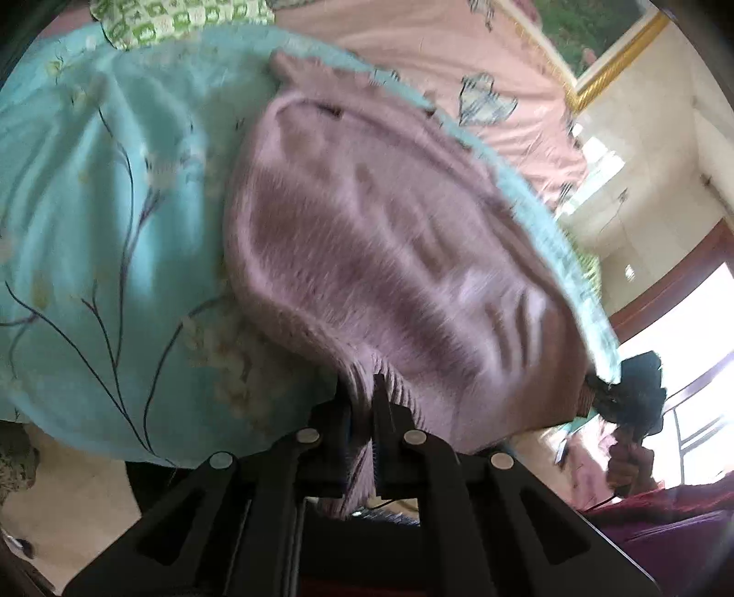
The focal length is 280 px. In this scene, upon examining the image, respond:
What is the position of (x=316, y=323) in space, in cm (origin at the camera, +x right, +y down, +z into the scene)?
(-2.0, 0.8, 12.3)

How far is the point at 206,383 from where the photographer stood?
0.105m

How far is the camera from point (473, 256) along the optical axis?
23.4cm

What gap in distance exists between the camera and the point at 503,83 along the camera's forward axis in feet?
1.740

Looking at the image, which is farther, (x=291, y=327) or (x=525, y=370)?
(x=525, y=370)

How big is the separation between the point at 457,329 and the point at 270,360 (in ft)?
0.382

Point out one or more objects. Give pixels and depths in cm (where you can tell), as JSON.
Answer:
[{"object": "lilac knit garment", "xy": [390, 239], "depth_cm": 19.1}, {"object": "turquoise floral bedsheet", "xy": [92, 207]}]

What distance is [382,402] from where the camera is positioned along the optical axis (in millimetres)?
99

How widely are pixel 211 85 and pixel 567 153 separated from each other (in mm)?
1152

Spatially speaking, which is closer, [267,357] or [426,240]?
[267,357]

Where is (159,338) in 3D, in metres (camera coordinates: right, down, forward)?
(-0.088, 0.014, 0.099)

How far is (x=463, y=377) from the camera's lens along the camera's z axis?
0.175 m

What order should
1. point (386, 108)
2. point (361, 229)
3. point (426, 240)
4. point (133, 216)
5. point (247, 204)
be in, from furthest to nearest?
point (386, 108) > point (426, 240) > point (361, 229) > point (247, 204) > point (133, 216)

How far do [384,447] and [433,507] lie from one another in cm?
2.7

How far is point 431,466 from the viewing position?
0.213ft

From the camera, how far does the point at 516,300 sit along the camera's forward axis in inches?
9.29

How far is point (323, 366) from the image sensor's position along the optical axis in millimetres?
114

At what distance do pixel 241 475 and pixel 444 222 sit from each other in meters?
0.239
